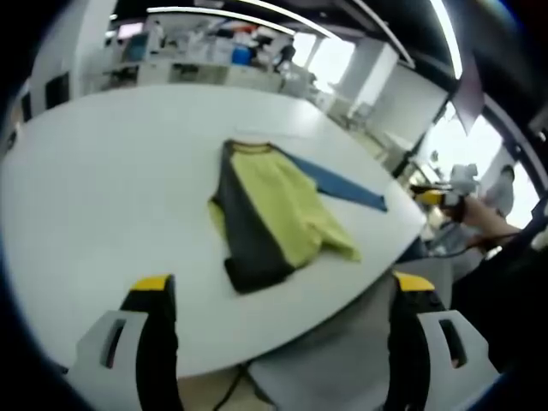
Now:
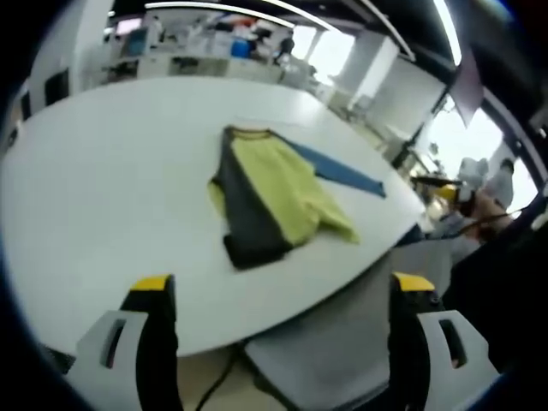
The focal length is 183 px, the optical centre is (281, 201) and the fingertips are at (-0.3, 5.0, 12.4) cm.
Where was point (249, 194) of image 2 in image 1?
[249, 214]
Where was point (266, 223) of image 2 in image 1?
[267, 245]
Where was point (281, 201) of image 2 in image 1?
[282, 221]
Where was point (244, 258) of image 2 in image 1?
[246, 281]
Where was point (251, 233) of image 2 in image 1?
[252, 256]
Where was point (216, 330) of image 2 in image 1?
[218, 352]
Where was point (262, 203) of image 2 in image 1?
[263, 223]
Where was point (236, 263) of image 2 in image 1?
[237, 287]
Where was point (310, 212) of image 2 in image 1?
[312, 233]
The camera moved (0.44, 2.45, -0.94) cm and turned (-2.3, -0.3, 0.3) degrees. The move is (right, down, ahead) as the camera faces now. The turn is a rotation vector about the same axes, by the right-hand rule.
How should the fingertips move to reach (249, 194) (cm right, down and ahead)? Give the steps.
Match in image 1: (249, 214)
Lens distortion: small
Corrected for the turn = (249, 214) rotated by (2.3, 0.3, -0.3) degrees = (250, 207)
Shift in y = 207 - 194 = 13 px
Pixels from centre = 207 - 201 = 6 px
Depth = (focal length * move down - pixels from centre * move ahead) / shift = (183 * 2.45 - 6 * (-0.94)) / 13 = (448.35 - (-5.64)) / 13 = 453.99 / 13 = 34.9 cm
Right of the camera = (x - centre x) * depth / focal length = (249 - 281) * 34.9 / 183 = -6.1 cm
Down from the camera = (y - centre y) * depth / focal length = (194 - 201) * 34.9 / 183 = -1.3 cm
From the fingertips = (right, down, depth) - fingertips = (-6.1, -1.3, 34.9) - (-0.3, 5.0, 12.4) = (-5.8, -6.3, 22.5) cm
Between the fingers? no
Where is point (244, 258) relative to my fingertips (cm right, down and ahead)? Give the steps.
Match in image 1: (246, 281)
Lens distortion: too large to triangulate
Depth by eye ~ 25.8 cm
Right of the camera ~ -5.4 cm
Down from the camera ~ 8.5 cm
From the fingertips = (right, down, depth) - fingertips = (-5.4, 8.5, 25.8) - (-0.3, 5.0, 12.4) = (-5.1, 3.5, 13.4) cm
Between the fingers? no
